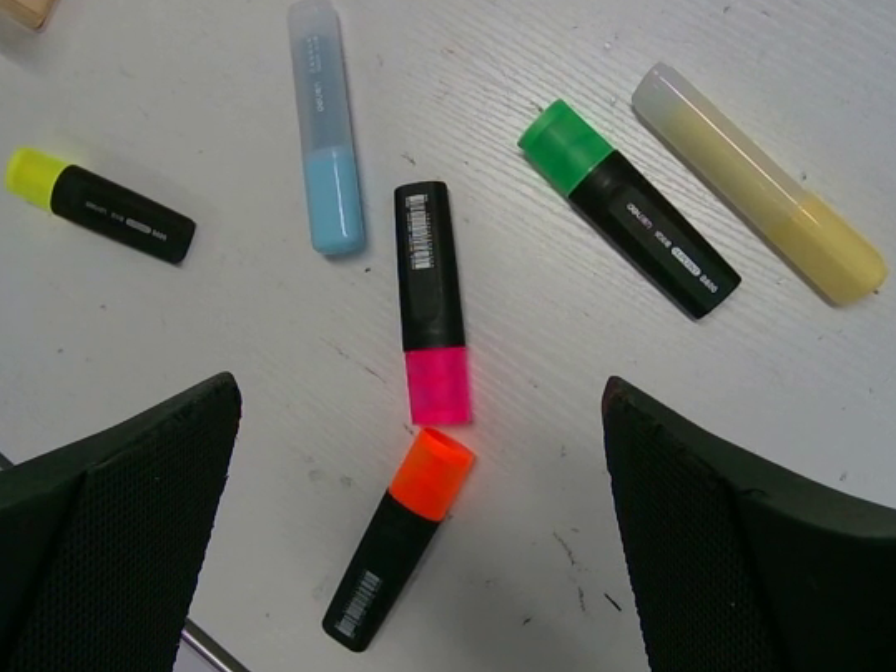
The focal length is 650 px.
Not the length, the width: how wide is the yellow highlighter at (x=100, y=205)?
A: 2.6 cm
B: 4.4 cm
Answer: A
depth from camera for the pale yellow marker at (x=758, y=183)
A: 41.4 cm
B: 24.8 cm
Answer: B
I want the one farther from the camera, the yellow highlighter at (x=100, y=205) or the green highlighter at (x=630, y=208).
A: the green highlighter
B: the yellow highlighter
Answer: B
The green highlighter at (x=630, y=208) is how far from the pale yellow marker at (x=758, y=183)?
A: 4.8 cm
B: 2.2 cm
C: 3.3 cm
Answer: A
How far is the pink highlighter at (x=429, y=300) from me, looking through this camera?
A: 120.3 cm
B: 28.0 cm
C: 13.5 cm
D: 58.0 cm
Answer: B
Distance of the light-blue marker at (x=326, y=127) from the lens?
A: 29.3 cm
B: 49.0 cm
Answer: A
